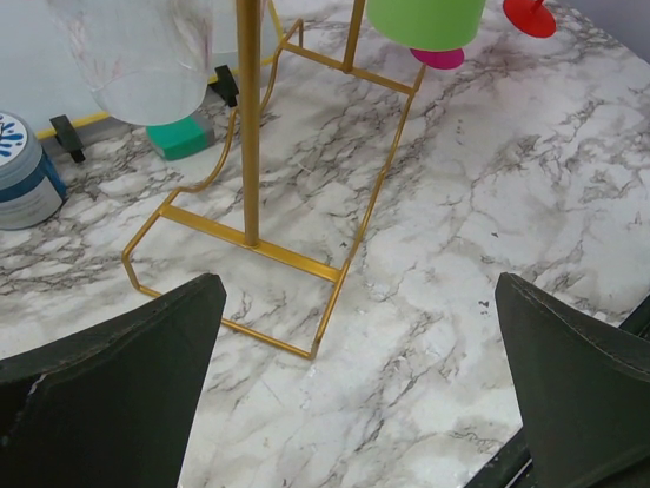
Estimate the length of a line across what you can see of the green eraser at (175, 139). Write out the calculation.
Physical span ≈ 5.6 cm
Opposite edges: (153, 145), (214, 129)
Span in the image = √((214 - 153)² + (145 - 129)²) = 63 px
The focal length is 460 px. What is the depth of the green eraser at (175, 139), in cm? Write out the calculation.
Distance = focal length · physical span / span in the image = 460 · 5.6 / 63 = 40.9 cm
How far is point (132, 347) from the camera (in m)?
0.094
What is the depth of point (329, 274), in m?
0.352
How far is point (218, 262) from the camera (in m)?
0.389
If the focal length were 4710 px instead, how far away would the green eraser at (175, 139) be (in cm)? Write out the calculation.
Distance = focal length · physical span / span in the image = 4710 · 5.6 / 63 = 418.7 cm
